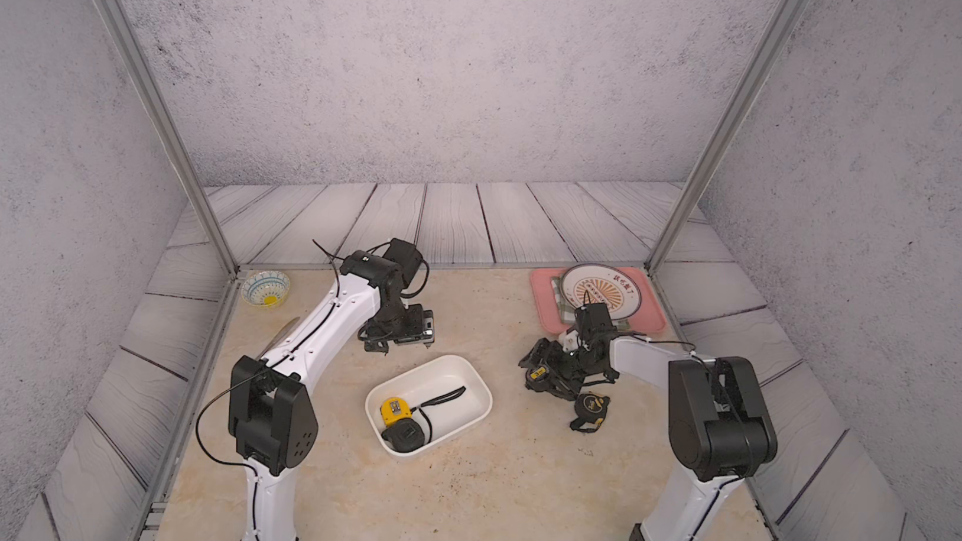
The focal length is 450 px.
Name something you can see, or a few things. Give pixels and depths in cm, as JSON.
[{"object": "white plastic storage box", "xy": [448, 394], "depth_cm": 97.8}, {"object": "large black tape measure", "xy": [408, 436], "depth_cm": 87.7}, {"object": "patterned ceramic bowl", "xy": [260, 288], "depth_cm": 116.3}]
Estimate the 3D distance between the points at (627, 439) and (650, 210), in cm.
58.7
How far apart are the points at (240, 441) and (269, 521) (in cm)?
13.1
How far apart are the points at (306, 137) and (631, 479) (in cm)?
98.0
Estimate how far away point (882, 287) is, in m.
0.653
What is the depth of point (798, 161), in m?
0.797
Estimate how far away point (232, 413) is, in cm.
53.5
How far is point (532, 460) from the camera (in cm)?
89.1
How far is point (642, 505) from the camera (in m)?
0.833
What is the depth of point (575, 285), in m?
1.170
